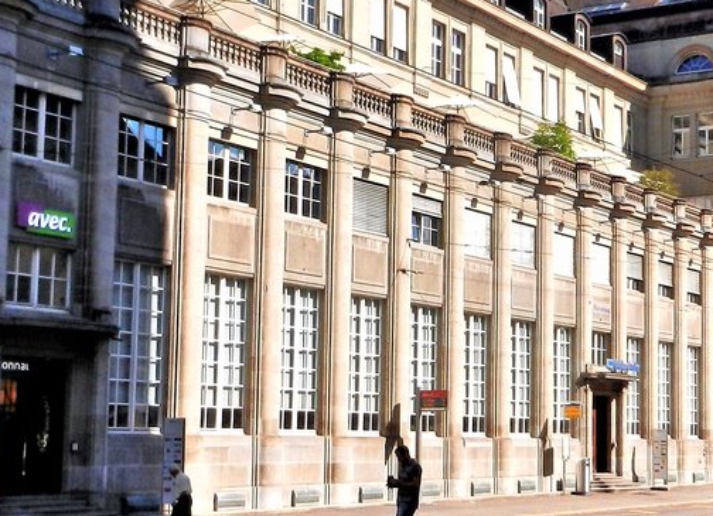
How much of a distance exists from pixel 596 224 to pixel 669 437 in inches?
414

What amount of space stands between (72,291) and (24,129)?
366 cm

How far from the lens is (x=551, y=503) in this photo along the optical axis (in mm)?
45420

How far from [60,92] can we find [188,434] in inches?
344

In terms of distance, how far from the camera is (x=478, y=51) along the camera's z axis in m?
56.9

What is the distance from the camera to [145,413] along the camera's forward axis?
35524 millimetres

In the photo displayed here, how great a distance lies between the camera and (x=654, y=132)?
2856 inches

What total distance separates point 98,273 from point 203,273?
389 cm

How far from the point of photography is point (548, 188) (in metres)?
52.6

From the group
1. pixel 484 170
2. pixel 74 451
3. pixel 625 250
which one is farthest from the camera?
pixel 625 250

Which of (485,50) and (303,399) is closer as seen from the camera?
(303,399)

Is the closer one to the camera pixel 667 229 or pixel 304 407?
pixel 304 407

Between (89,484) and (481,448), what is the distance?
18475 millimetres

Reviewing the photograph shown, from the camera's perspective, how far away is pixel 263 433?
127 feet

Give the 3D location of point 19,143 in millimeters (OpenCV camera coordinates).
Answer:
(-7012, -2395, 32106)

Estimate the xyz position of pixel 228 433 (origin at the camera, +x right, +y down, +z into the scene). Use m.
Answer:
(-3.09, 4.23, 37.77)

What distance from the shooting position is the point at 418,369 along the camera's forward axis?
45929mm

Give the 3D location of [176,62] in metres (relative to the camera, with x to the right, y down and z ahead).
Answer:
(-4.26, -4.62, 36.22)

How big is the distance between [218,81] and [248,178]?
295 cm

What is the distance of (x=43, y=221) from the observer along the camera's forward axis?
1266 inches

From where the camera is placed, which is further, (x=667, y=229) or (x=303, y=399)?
(x=667, y=229)

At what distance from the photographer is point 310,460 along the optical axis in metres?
40.6

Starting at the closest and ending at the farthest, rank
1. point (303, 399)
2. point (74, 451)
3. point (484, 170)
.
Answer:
point (74, 451)
point (303, 399)
point (484, 170)
